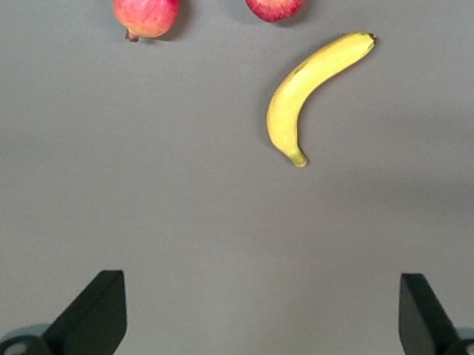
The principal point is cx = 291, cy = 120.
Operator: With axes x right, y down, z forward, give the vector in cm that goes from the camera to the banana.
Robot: (7.2, -8.7, 56.7)
